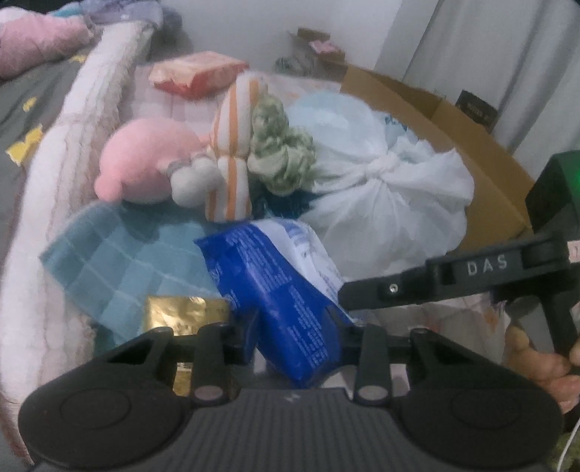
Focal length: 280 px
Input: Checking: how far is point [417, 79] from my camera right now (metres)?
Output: About 1.457 m.
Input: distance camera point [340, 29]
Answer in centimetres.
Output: 159.6 cm.
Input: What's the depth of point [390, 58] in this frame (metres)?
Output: About 1.417 m from the camera.
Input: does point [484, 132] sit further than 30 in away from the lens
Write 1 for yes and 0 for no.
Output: 0
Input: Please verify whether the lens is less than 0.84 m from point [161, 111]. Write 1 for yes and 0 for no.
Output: 1
